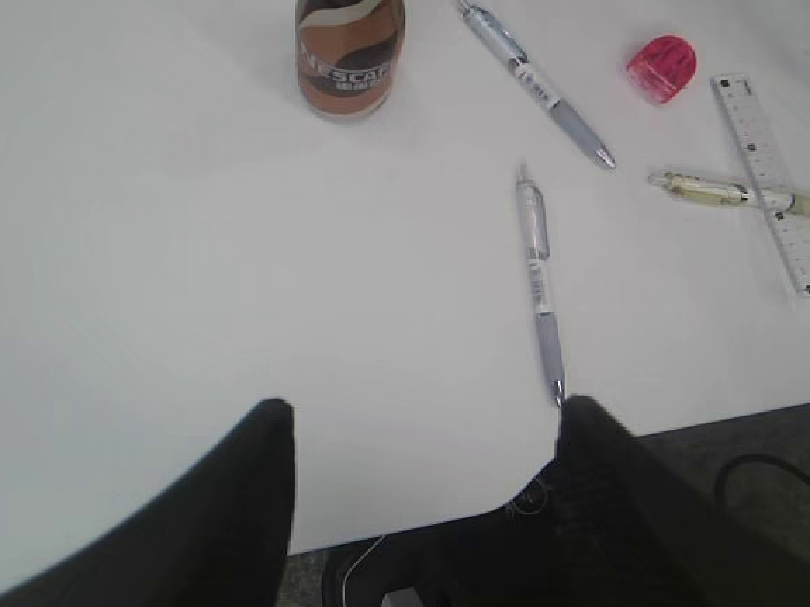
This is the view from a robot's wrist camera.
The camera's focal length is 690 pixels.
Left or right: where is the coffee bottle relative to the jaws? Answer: left
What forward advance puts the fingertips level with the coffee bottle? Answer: 0.243 m
